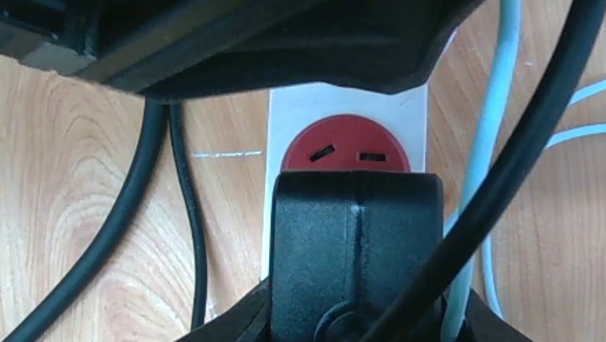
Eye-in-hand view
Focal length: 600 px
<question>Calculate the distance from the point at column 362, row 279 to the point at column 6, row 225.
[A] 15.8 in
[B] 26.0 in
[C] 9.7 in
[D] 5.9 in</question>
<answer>D</answer>
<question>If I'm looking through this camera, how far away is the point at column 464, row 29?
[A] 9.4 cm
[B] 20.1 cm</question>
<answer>B</answer>
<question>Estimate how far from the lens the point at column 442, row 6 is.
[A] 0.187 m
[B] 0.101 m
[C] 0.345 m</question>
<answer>B</answer>
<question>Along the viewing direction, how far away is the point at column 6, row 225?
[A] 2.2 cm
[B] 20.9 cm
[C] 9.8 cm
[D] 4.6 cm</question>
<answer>B</answer>
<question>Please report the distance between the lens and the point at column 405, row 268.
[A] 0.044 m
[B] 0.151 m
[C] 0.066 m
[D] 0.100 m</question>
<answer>D</answer>
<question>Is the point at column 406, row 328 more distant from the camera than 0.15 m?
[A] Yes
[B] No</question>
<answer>B</answer>
